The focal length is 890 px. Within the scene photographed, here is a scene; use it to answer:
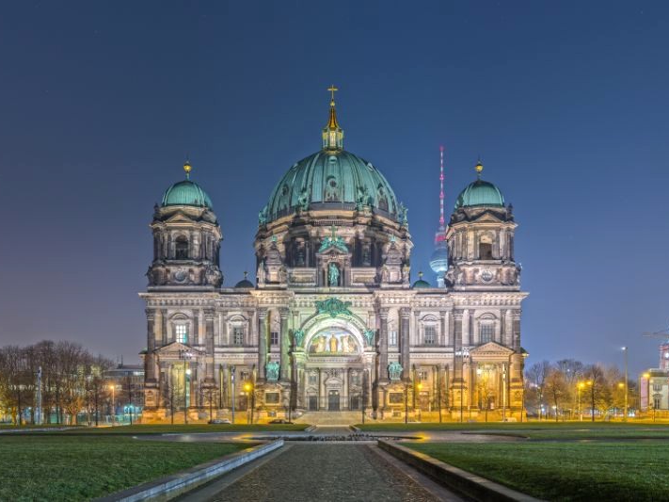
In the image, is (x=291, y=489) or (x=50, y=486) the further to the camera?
(x=291, y=489)

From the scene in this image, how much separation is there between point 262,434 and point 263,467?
3202 cm

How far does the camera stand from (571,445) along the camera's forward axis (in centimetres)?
3575

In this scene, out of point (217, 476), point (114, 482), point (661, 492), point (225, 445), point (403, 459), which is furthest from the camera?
point (225, 445)

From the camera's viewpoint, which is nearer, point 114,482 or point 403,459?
point 114,482

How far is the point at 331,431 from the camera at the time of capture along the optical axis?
72311mm

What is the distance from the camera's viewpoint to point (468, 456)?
1207 inches

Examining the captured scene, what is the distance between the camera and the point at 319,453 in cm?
4019

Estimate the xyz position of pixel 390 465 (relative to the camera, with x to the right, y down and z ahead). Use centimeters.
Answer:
(198, 766, 3180)

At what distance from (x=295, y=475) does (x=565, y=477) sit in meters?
10.5

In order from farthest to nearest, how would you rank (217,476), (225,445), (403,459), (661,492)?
(225,445), (403,459), (217,476), (661,492)

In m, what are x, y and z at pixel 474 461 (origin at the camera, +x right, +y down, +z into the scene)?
(4.34, 6.53, 27.60)

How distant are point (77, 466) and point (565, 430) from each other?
41870 mm

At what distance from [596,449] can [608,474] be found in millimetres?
12279

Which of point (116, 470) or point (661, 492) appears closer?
point (661, 492)

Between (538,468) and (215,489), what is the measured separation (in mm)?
8465

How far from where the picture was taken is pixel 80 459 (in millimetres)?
27542

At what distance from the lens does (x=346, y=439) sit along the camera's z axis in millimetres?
56686

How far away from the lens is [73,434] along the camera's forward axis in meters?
60.0

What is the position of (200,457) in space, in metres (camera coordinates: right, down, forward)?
(-4.71, 7.27, 31.42)

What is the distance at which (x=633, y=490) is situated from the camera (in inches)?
661

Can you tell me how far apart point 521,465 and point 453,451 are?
35.4 feet

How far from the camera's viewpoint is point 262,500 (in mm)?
20889
